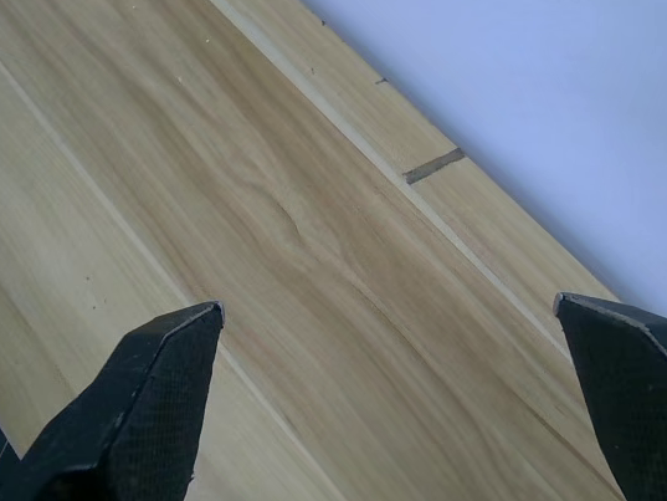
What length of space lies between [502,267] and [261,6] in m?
0.251

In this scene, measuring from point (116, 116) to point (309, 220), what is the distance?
5.44 inches

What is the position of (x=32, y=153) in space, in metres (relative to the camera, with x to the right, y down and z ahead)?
(-0.175, -0.056, 0.287)

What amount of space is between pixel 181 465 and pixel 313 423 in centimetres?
16.5

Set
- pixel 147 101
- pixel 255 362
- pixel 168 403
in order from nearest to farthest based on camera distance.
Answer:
pixel 168 403 → pixel 255 362 → pixel 147 101

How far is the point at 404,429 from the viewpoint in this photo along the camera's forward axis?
0.236 m

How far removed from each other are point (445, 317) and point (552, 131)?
136 millimetres

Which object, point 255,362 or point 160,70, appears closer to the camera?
point 255,362

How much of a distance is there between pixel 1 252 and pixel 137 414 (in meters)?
0.248

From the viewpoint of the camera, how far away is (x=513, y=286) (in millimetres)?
272

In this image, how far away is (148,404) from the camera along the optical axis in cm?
6.7

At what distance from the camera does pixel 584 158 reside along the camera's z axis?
0.938ft

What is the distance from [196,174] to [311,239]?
79mm

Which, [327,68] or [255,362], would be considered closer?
[255,362]

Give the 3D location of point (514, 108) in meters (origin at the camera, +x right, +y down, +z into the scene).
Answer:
(0.116, -0.090, 0.305)

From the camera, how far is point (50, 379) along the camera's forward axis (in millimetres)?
236

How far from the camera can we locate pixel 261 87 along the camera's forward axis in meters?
0.321

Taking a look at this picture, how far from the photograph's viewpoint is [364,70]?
33.4 centimetres

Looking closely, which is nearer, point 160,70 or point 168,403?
point 168,403

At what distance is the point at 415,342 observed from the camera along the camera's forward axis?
25.5 cm

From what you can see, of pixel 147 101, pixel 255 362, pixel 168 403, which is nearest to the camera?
pixel 168 403

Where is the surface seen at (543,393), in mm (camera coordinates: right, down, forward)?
(111, 75, 247)

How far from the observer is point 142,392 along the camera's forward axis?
6.6cm
